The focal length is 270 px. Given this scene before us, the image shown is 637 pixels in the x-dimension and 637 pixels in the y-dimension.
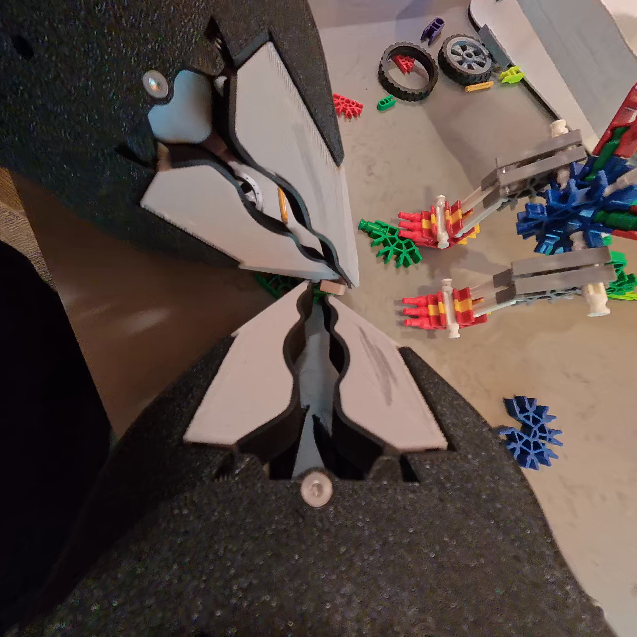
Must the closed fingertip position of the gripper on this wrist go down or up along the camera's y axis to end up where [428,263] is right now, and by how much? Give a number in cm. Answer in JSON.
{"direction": "up", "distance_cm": 2.1}

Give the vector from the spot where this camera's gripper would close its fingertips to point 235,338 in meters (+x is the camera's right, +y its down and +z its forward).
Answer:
(-0.031, 0.022, -0.056)

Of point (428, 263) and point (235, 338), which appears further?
point (428, 263)

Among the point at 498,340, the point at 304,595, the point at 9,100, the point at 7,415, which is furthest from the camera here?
the point at 498,340

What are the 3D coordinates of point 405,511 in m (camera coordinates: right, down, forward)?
(0.016, 0.035, 0.048)

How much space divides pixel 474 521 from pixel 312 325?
0.115m

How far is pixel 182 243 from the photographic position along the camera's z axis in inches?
3.91

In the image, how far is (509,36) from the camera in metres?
0.229

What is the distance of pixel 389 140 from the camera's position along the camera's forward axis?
0.192 metres

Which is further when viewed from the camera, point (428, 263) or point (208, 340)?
point (428, 263)

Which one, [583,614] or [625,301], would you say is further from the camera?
[625,301]

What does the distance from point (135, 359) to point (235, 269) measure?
69 mm

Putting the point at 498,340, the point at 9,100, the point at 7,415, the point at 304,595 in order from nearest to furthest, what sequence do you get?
the point at 304,595
the point at 9,100
the point at 7,415
the point at 498,340

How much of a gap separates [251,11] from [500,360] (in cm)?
19.1

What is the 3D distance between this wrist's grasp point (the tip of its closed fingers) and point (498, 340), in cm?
11.6

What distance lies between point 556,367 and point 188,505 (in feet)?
0.684

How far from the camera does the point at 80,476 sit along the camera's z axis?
156mm

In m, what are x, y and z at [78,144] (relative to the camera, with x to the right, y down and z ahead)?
(-0.064, -0.046, 0.071)

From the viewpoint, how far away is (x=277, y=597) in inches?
1.54

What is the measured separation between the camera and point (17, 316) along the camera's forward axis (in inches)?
5.49

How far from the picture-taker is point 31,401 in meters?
0.135

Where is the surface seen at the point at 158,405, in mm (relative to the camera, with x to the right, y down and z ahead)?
(-43, 23, 72)

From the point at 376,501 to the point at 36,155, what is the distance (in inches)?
4.56

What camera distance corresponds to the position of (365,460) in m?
0.072

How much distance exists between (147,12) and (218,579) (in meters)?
0.115

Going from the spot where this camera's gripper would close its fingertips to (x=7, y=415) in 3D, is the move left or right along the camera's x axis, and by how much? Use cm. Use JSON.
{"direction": "left", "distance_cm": 14.8}

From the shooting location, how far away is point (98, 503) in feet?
0.172
